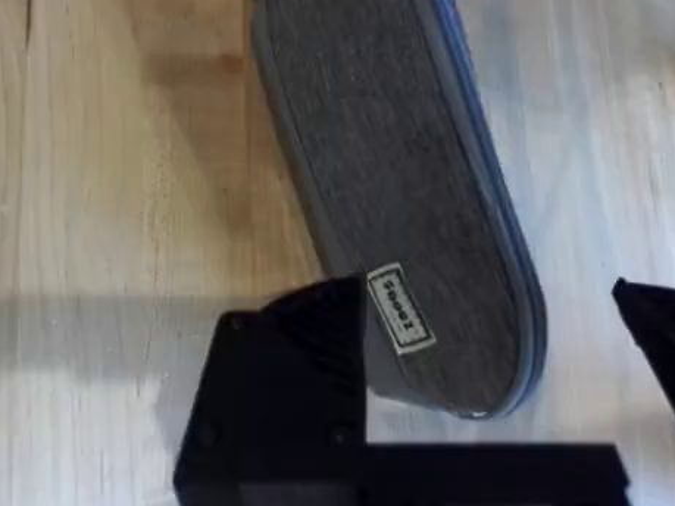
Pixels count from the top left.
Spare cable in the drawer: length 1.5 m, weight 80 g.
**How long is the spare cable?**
1.5 m

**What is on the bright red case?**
The case is dark grey rather than red, and it has a small pale label near one end.

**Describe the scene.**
A long, dark grey fabric case with a rounded end and a small label lies on a light wooden surface. Black gripper parts show at the bottom and right edge of the view, and soft shadows fall across the wood.

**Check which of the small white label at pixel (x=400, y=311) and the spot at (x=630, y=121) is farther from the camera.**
The spot at (x=630, y=121).

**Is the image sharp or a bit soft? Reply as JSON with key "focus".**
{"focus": "a bit soft"}

